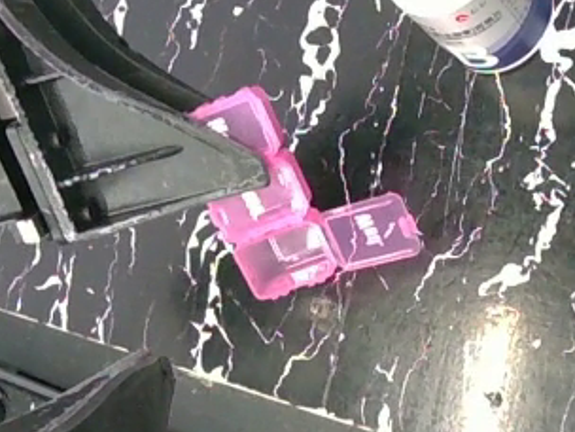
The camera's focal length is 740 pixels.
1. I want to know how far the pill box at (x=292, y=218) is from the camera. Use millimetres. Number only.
311
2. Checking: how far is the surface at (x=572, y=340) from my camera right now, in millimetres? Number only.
276
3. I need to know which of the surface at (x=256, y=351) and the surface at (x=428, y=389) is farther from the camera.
surface at (x=256, y=351)
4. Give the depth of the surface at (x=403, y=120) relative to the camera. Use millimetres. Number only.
344
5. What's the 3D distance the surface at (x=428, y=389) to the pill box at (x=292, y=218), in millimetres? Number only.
93
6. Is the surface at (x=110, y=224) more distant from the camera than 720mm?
no
